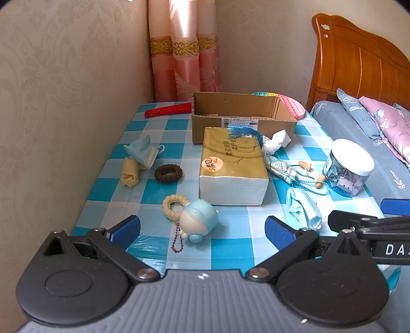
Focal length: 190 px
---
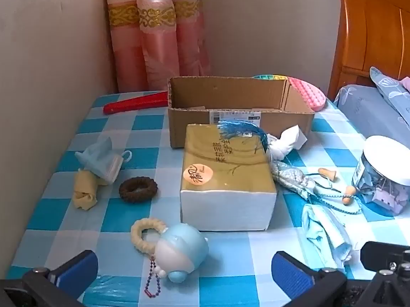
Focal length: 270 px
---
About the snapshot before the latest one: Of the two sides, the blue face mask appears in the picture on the right.
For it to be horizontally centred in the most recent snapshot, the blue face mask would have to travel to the right.
